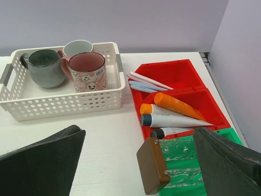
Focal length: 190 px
> Relative to my fingertips, how far to the side is the grey-green glazed mug at (45, 68)? [mm]
left: 249 mm
> Left/right offset of the pink patterned mug at (88, 73) with respect to the end effector? [mm]
left: 118 mm
> Please say distance from gripper finger tip until the white perforated basket at (61, 105). [mm]
367 mm
> If I wanted my jaws lined up with the green bin at (186, 187), how far would I slide sideways? [mm]
right: 90 mm
